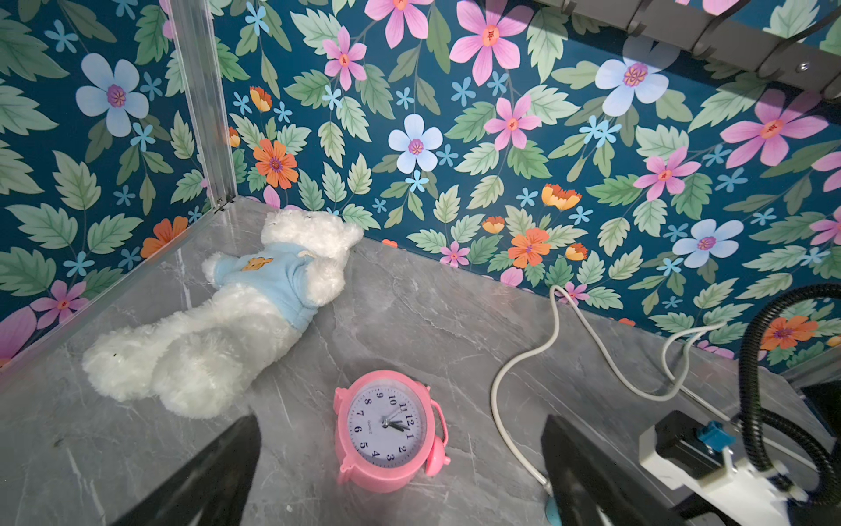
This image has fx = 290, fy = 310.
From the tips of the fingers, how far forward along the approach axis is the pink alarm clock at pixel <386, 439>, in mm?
128 millimetres

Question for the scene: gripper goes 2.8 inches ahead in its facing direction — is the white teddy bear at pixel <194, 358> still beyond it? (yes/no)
Yes

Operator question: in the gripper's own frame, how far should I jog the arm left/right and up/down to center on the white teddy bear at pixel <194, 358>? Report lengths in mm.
161 millimetres to the left and 72 millimetres down

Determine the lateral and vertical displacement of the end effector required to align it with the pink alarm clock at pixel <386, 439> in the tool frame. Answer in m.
0.019 metres to the left and 0.193 metres down

